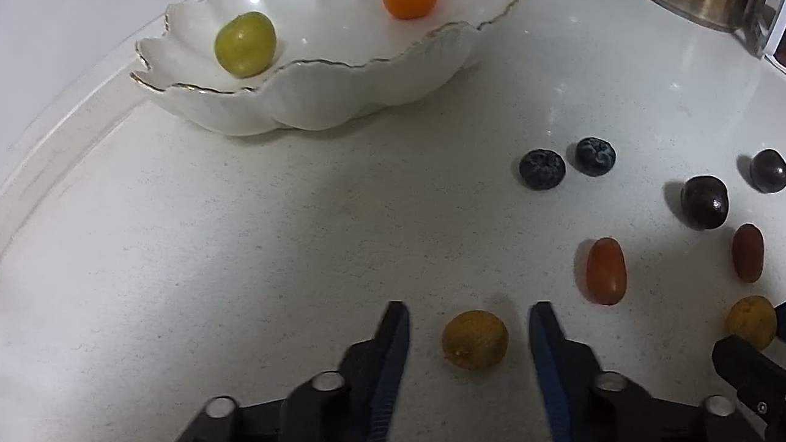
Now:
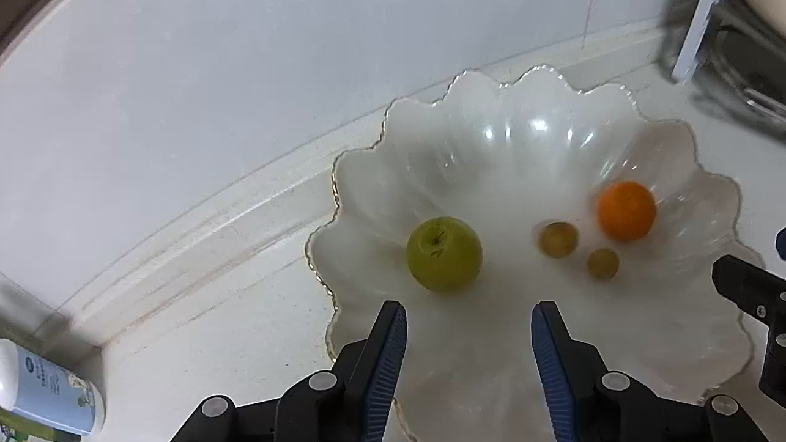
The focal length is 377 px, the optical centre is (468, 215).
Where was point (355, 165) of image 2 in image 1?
[186, 10]
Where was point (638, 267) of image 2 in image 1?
[431, 29]
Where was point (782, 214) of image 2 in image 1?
[603, 6]
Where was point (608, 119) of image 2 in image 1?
out of view
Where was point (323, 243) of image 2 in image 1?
[151, 43]
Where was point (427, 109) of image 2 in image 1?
out of view
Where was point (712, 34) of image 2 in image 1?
out of view
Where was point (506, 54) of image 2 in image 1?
out of view
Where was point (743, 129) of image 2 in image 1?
out of view
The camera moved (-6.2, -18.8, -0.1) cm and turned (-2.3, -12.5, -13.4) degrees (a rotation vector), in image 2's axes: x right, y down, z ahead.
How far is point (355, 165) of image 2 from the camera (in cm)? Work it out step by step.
Same point in image 1: (186, 10)
Lens distortion: too large to triangulate
Estimated depth ≈ 24.1 cm
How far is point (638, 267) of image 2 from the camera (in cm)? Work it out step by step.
Same point in image 1: (431, 29)
Lens distortion: too large to triangulate
Estimated depth ≈ 25.5 cm
